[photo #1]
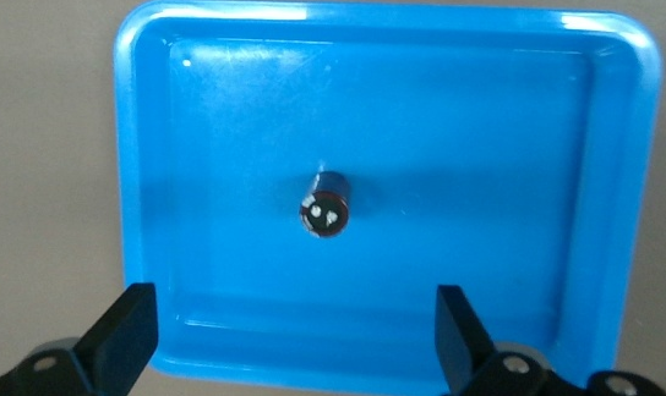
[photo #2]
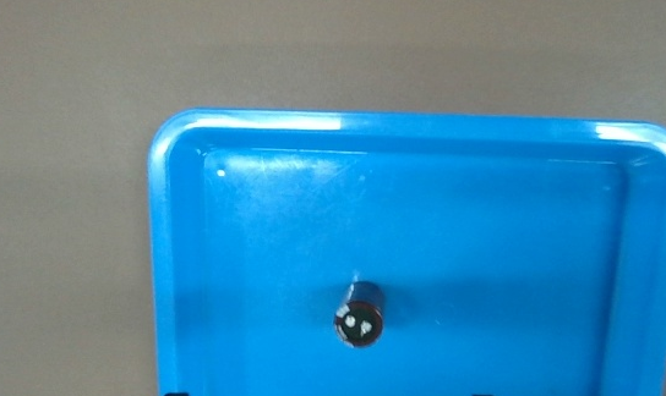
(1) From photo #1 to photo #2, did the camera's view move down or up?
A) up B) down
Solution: A) up
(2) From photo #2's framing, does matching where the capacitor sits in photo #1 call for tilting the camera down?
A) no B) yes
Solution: B) yes
